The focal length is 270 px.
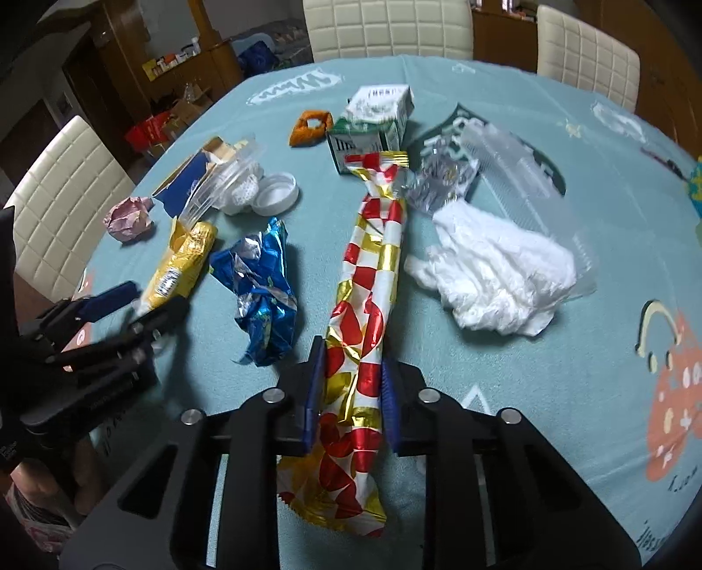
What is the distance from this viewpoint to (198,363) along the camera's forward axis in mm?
141

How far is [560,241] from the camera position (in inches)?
4.85

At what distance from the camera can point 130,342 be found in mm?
105

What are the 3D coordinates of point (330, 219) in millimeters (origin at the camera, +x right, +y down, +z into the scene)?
(-14, -43, 182)

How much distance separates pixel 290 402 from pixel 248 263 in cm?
8.3

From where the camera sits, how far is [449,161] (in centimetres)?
19.1

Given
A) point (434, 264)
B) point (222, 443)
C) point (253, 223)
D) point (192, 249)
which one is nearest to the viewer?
point (222, 443)

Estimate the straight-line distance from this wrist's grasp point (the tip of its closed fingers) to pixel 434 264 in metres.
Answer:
0.060

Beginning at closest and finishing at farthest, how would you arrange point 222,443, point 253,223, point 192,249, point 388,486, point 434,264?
point 222,443 < point 388,486 < point 434,264 < point 192,249 < point 253,223

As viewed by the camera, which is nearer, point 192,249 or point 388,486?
point 388,486

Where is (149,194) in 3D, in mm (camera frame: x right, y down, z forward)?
(-261, -113, 268)

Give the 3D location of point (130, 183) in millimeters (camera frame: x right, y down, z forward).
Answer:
(-593, -264, 515)

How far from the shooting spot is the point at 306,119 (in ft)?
0.733

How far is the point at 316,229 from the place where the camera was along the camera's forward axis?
0.178 metres

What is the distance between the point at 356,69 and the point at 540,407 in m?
0.517

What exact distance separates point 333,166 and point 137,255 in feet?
0.684

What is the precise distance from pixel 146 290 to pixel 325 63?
54.5cm

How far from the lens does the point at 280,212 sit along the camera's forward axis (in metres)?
0.193

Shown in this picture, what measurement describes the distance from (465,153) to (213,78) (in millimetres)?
2342

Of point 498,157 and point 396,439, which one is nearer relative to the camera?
point 396,439

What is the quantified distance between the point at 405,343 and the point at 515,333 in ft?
0.198

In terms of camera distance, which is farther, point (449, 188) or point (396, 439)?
point (449, 188)

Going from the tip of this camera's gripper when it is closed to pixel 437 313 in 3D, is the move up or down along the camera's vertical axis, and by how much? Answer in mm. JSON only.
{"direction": "up", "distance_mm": 20}

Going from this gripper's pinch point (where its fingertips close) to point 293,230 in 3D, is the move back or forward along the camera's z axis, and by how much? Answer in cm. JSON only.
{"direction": "forward", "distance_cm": 5.2}

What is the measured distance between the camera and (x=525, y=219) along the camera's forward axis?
5.68 inches

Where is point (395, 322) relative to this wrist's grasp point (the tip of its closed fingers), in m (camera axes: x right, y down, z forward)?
(0.023, -0.016, 0.008)

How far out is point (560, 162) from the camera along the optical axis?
0.185 metres
